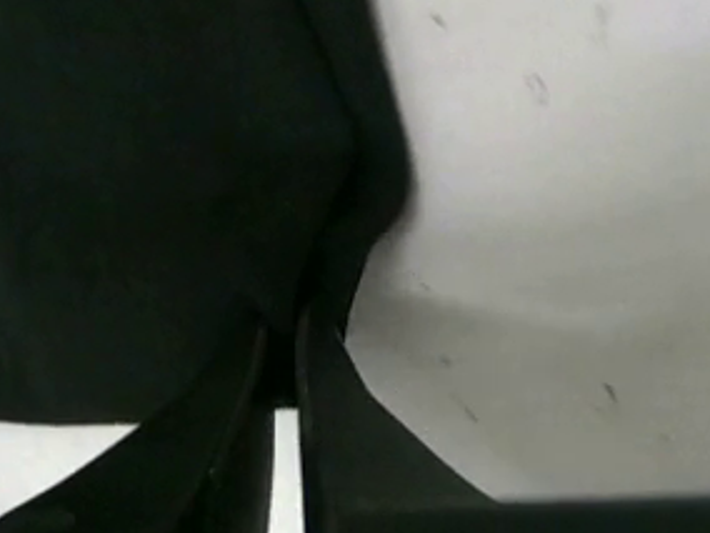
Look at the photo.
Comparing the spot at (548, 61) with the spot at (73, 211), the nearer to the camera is the spot at (548, 61).
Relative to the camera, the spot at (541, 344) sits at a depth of 5.7 inches.
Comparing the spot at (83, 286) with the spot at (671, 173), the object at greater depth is the spot at (83, 286).
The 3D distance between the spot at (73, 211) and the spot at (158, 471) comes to 4.8 inches.
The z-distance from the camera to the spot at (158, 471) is 3.5 inches.
